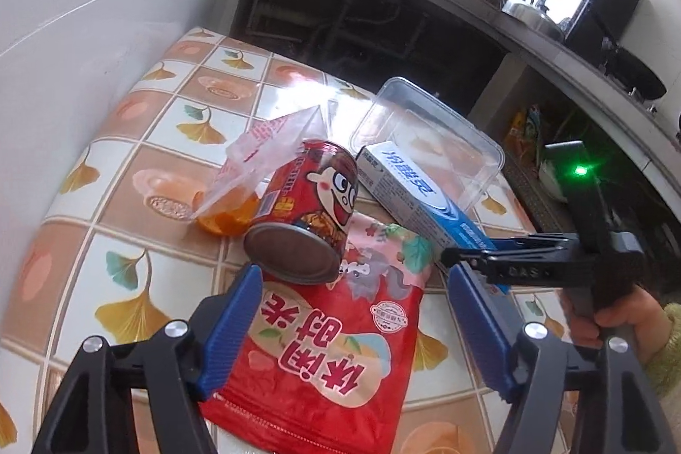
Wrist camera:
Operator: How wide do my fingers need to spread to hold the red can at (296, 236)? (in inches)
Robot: Approximately 2.3 inches
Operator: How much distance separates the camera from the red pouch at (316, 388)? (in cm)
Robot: Approximately 16.0 centimeters
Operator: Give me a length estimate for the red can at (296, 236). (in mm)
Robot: Approximately 102 millimeters
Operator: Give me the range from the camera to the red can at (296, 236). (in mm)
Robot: Approximately 177 millimeters
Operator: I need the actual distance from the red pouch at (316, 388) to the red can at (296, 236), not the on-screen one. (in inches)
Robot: Approximately 3.7 inches
